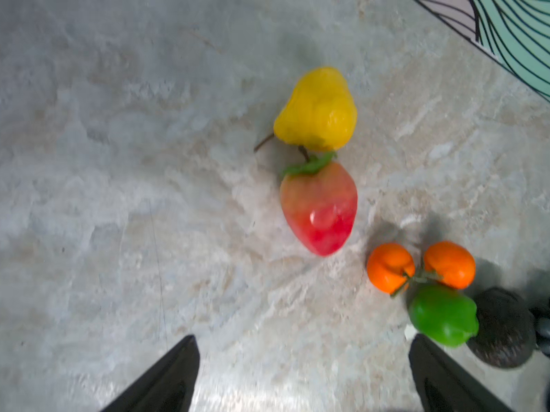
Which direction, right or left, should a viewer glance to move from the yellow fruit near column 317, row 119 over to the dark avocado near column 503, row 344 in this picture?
right
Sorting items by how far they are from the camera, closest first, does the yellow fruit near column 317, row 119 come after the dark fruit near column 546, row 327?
no
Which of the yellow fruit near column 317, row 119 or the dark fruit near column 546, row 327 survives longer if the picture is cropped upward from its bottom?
the yellow fruit
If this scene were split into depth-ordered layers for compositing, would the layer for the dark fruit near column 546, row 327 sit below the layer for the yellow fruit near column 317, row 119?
yes
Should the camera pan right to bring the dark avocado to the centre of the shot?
yes
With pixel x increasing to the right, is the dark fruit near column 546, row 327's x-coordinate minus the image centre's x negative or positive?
positive
